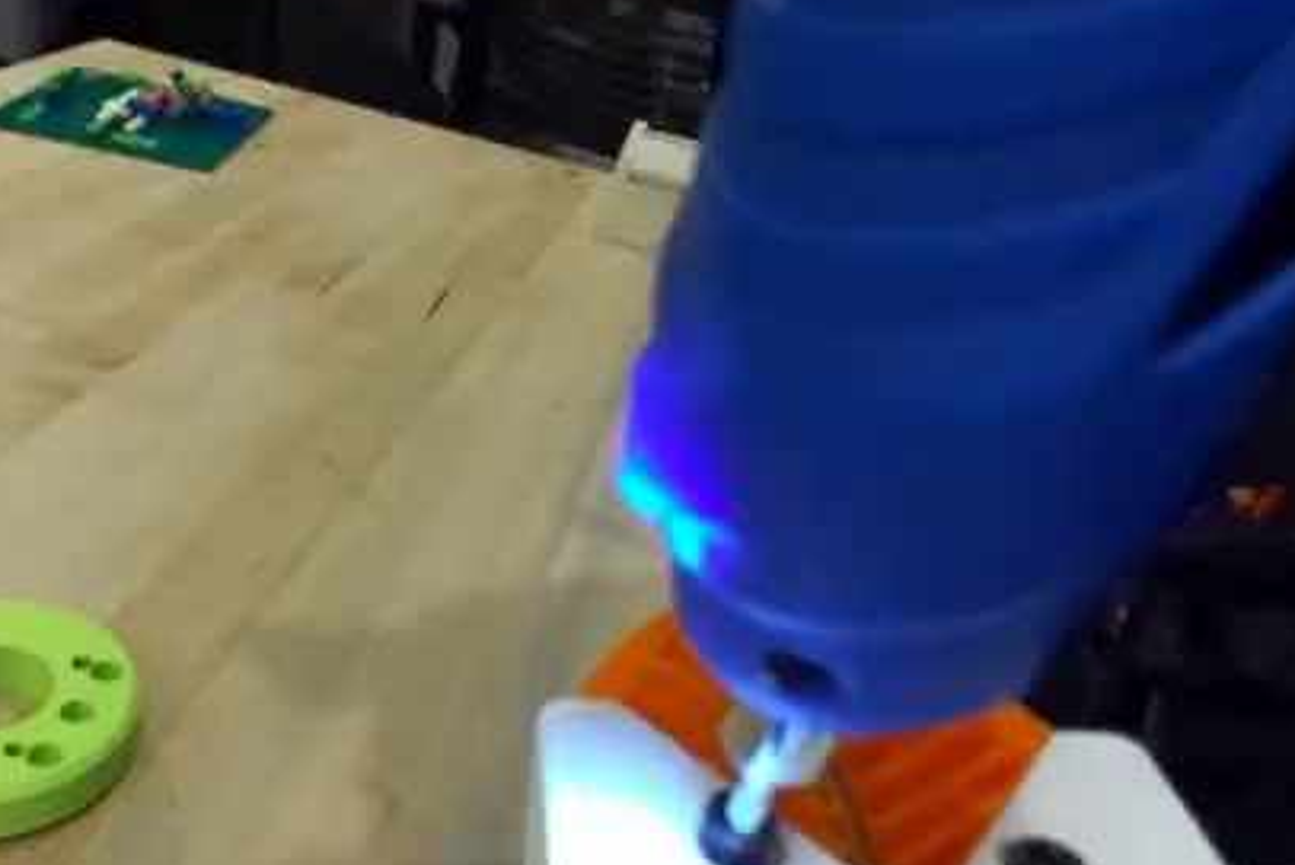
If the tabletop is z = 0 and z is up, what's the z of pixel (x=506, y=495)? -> 0 millimeters.
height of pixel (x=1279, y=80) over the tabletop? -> 266 millimeters.
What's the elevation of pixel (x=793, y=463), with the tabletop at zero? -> 235 millimeters.
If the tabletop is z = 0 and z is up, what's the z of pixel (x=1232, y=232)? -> 258 millimeters.
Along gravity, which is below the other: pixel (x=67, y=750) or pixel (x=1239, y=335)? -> Pixel (x=67, y=750).
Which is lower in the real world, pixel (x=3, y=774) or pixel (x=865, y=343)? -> Pixel (x=3, y=774).
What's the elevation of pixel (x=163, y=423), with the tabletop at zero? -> 0 millimeters.
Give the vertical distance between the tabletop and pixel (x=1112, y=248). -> 256 millimeters.
